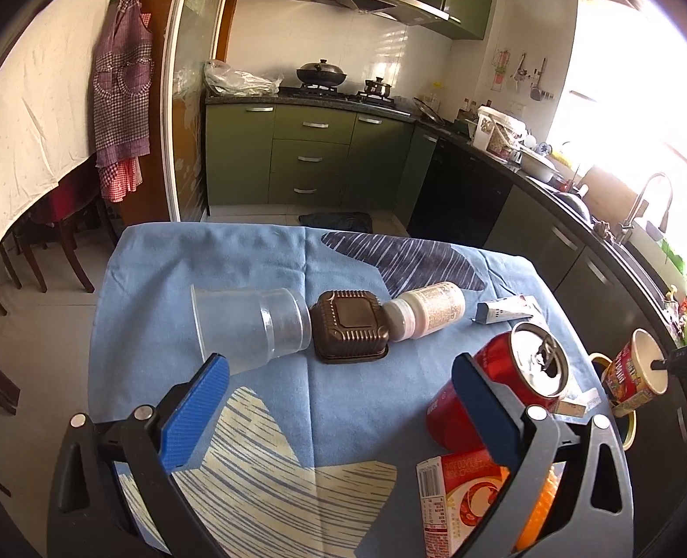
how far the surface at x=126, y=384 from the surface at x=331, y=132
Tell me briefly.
It comes to 158.7 cm.
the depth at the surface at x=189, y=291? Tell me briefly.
Roughly 24.5 cm.
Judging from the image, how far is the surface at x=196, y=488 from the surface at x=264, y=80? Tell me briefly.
It comes to 174.0 cm.
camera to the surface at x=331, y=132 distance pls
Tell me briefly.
Maybe 142.3 cm.
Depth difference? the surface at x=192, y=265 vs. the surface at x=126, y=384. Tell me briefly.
10.7 cm farther.
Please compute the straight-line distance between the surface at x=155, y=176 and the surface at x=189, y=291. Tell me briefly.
Estimated: 92.2 cm.
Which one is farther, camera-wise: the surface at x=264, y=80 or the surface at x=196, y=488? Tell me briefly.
The farther one is the surface at x=264, y=80.
